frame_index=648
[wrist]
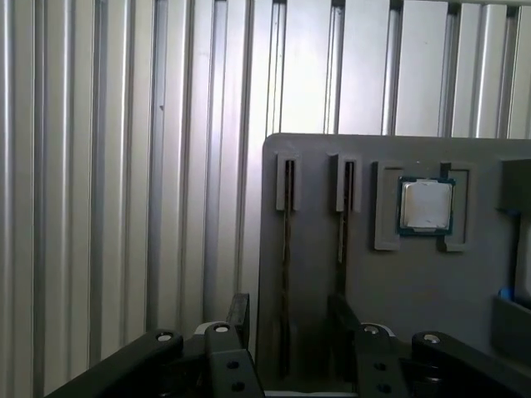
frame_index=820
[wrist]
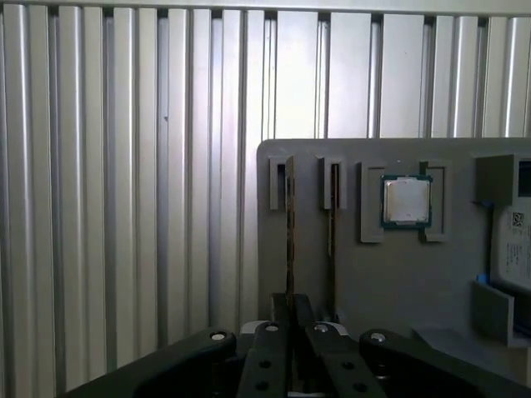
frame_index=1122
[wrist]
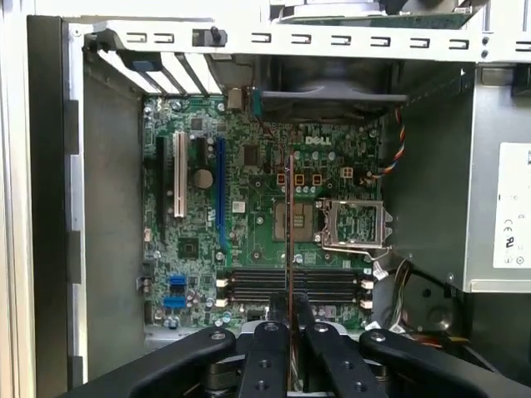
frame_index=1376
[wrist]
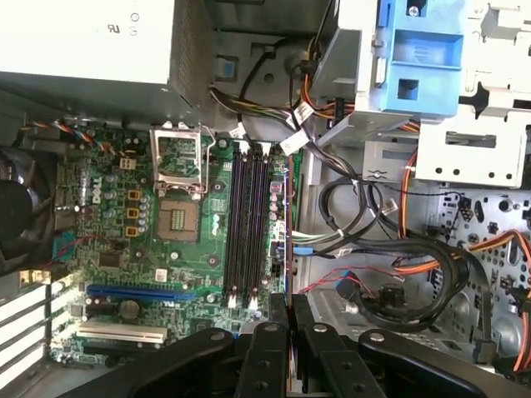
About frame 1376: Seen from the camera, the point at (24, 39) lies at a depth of 0.184 m.
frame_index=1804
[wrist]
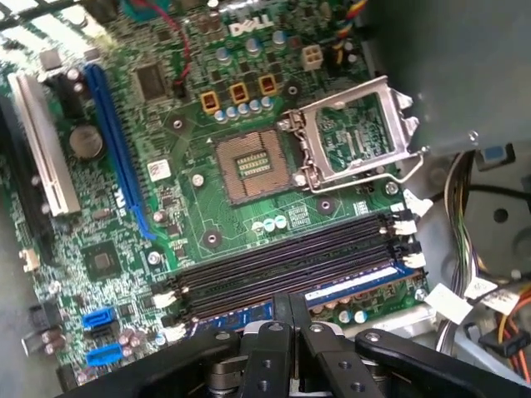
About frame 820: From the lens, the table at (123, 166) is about 0.243 m away.
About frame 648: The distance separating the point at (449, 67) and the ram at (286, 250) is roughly 0.165 m.
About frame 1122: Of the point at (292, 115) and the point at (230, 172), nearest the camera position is the point at (292, 115).
